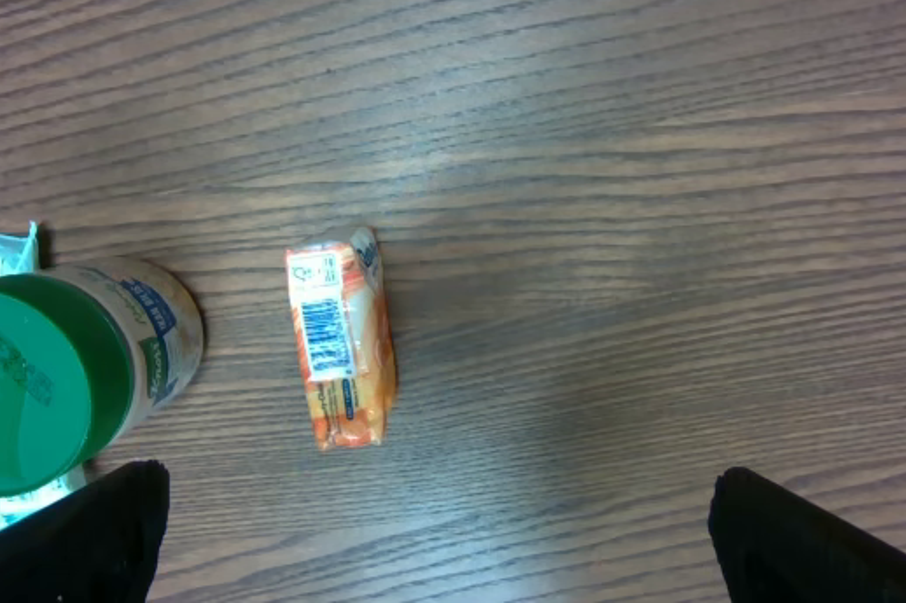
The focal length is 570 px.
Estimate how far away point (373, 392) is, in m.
0.199
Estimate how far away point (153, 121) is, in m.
0.235
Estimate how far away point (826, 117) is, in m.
0.232
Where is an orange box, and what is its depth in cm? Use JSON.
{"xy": [336, 294], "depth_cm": 19.1}
